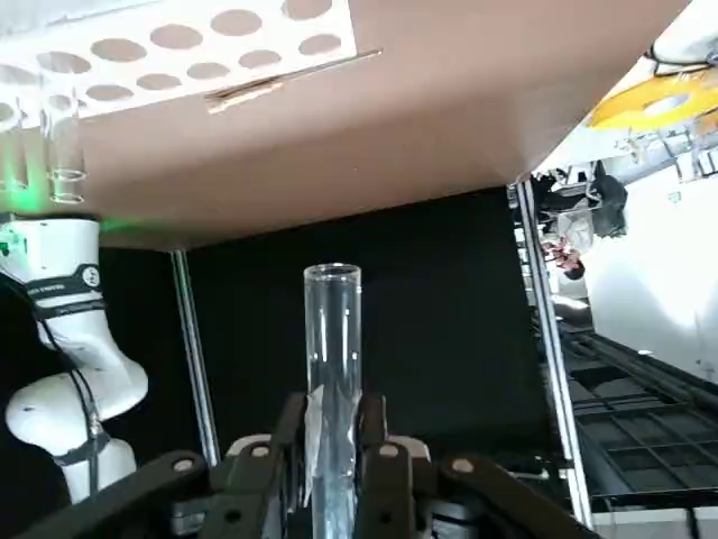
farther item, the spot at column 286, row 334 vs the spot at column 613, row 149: the spot at column 286, row 334
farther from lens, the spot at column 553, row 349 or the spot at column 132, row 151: the spot at column 553, row 349
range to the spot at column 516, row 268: 1.33 meters
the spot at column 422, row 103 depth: 0.58 meters
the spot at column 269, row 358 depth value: 1.45 meters
